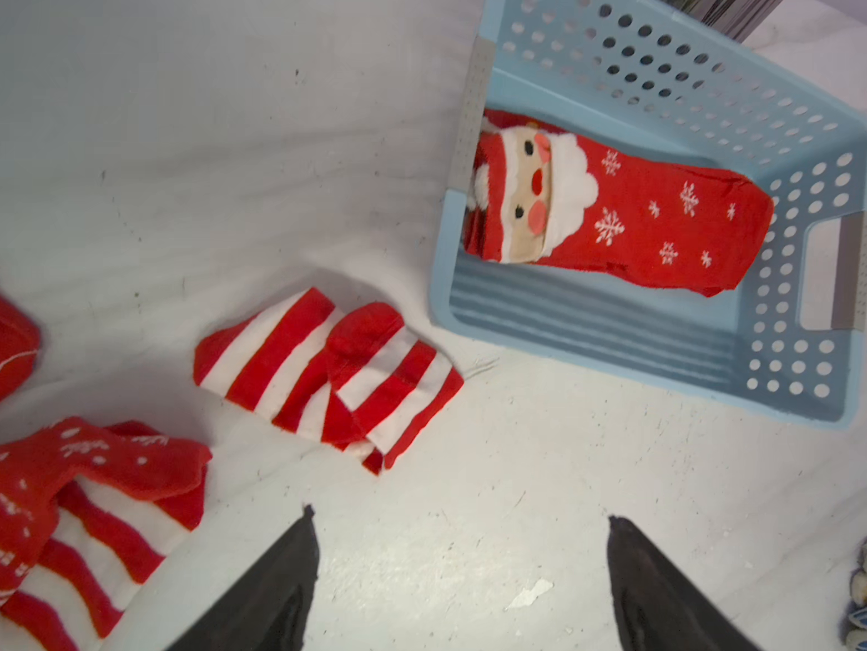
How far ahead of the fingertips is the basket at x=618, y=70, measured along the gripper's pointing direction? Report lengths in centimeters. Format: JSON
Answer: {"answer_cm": 25.3}
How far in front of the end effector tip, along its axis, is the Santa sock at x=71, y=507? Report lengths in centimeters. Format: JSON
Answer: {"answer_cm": 7.7}
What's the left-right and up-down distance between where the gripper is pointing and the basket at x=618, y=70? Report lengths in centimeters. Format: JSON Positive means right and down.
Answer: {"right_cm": 10.8, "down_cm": -12.1}
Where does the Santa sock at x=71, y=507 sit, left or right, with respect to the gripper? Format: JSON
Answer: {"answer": "left"}
